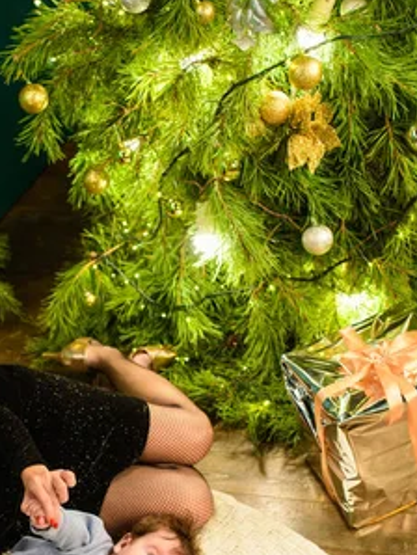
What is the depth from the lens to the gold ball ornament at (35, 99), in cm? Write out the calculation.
Edges: (33, 83), (33, 115)
Real size across the view ≈ 7.5 cm
Size in pixels = 115 - 83 = 32 px
Focal length ≈ 940 px
Distance = focal length × real size / size in pixels = 940 × 7.5 / 32 = 220.3 cm
